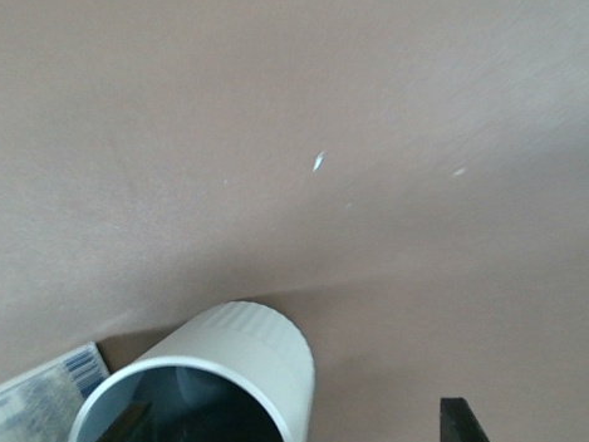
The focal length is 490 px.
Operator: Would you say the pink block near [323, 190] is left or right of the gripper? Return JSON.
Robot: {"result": null}
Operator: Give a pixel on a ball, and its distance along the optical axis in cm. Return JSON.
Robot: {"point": null, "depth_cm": null}
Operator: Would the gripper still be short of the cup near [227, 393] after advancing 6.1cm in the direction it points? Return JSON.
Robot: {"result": true}
